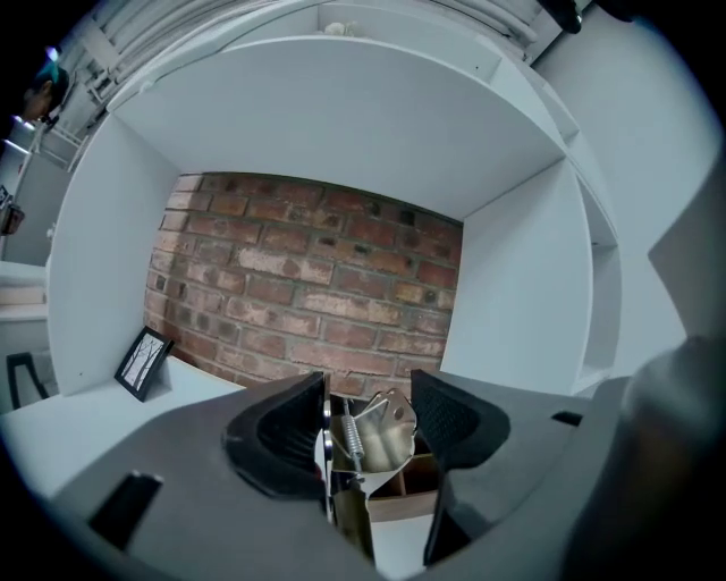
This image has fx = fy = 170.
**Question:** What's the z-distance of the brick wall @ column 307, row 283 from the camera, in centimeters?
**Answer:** The camera is 35.2cm from the brick wall @ column 307, row 283.

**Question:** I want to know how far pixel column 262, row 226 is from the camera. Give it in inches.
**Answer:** That's 13.4in.

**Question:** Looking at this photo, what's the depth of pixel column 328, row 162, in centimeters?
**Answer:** Depth: 24.4cm.

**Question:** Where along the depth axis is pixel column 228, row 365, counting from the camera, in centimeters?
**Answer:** Estimated at 32.0cm.

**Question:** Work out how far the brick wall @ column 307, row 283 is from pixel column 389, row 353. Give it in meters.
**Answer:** approx 0.238m

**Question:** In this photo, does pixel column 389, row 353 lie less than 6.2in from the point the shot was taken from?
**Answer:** No

